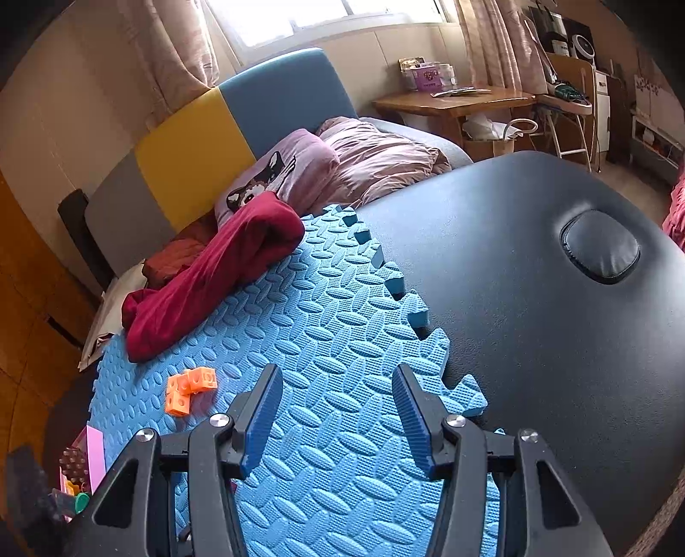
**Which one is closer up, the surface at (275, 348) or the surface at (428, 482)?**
surface at (428, 482)

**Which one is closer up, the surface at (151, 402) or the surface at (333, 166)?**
surface at (151, 402)

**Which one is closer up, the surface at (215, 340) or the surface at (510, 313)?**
surface at (510, 313)

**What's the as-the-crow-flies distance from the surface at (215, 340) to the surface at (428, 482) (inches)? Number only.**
10.0

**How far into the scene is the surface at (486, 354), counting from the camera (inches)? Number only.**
6.7

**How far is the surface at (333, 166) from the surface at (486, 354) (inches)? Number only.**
16.7

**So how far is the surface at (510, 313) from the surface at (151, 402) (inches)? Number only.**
15.6

